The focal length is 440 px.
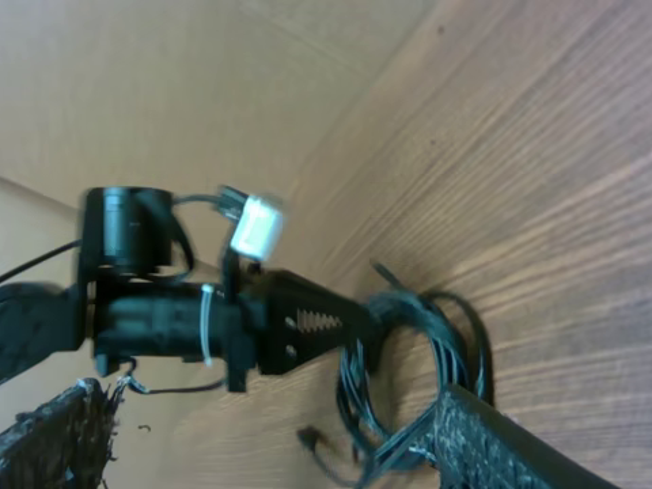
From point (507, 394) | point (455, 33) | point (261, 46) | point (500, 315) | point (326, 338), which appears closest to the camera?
point (507, 394)

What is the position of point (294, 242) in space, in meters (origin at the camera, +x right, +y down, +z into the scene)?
(-0.050, -0.003, 0.674)

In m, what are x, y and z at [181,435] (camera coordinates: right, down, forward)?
(-0.286, 0.377, 0.843)

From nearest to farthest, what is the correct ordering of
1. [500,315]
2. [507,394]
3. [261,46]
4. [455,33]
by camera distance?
[507,394], [500,315], [455,33], [261,46]

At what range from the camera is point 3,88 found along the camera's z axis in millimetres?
714

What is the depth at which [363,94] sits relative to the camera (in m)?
0.64

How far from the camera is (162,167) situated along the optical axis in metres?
0.83

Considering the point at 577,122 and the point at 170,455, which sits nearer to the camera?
the point at 577,122

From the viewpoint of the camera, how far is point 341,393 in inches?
13.89

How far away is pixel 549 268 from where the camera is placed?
261 mm

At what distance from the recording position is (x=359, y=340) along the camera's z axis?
1.090ft

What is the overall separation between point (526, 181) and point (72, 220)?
38.55 inches

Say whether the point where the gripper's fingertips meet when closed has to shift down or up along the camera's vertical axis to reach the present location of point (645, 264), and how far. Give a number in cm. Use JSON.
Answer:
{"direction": "up", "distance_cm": 2.5}

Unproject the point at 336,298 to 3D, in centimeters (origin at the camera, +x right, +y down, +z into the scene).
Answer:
(0.6, 3.9, 32.2)

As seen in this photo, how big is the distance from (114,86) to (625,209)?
715mm

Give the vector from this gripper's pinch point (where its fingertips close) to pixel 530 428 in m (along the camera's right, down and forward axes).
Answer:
(0.113, 0.059, 0.140)

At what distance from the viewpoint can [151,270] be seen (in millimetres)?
311

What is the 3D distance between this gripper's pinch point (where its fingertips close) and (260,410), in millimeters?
487

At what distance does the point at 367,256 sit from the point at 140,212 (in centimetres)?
23.2

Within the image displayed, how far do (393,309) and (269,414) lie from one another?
0.26 meters

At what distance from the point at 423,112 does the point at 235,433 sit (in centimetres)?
47.1

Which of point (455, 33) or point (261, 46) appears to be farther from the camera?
point (261, 46)

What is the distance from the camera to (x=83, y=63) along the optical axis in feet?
2.16

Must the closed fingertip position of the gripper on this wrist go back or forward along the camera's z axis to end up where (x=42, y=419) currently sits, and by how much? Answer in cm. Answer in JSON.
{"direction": "back", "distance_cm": 2.7}

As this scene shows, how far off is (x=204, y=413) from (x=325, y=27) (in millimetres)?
645

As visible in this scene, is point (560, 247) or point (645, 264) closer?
point (645, 264)

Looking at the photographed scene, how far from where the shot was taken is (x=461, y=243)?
33.4cm
